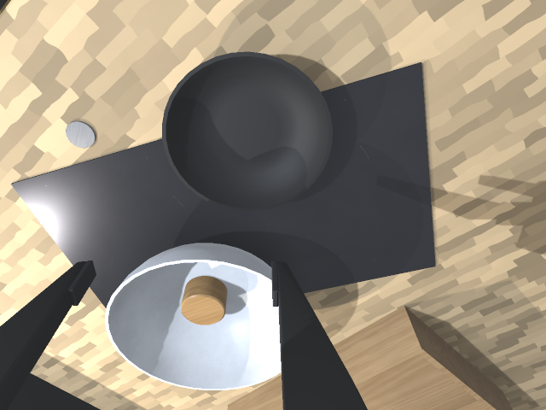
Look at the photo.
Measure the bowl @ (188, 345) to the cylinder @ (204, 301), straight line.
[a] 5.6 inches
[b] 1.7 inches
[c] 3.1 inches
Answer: [c]
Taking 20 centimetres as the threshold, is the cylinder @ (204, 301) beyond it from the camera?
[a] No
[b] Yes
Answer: [b]
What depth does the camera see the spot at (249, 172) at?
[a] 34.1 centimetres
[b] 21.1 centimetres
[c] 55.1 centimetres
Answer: [a]
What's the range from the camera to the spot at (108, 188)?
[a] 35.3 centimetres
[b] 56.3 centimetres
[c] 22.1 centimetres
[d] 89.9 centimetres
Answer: [a]
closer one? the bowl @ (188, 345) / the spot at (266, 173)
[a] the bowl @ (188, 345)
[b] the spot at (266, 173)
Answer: [b]
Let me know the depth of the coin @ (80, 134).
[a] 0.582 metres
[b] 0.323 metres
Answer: [b]
